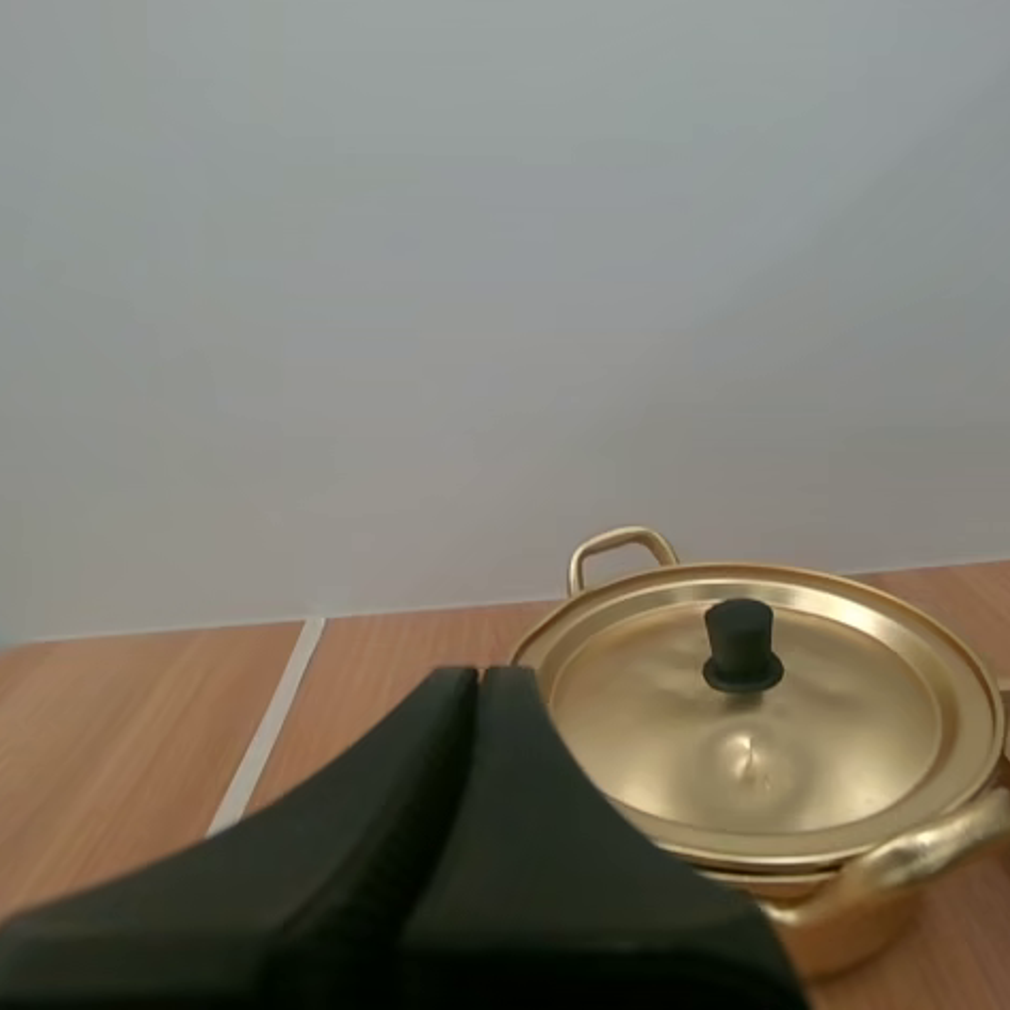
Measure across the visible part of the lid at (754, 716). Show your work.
Physical span ≈ 16.7 cm
Edges: (514, 656), (990, 775)
Span in the image = sqrt((990 - 514)^2 + (775 - 656)^2) = 491 px
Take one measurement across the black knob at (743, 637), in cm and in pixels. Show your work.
Physical span ≈ 3.1 cm
Edges: (743, 599), (743, 691)
Span in the image = 691 - 599 = 92 px
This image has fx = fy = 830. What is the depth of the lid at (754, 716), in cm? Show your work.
Depth = focal length * physical span / span in the image = 830 * 16.7 / 491 = 28.2 cm
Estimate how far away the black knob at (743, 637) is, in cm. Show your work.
Depth = focal length * physical span / span in the image = 830 * 3.1 / 92 = 28.0 cm
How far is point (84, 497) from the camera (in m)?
0.476
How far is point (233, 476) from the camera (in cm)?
47.4
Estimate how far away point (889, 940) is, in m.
0.273
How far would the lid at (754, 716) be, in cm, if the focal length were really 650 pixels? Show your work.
Depth = focal length * physical span / span in the image = 650 * 16.7 / 491 = 22.1 cm
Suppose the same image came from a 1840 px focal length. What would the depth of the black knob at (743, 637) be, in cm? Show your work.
Depth = focal length * physical span / span in the image = 1840 * 3.1 / 92 = 62.0 cm
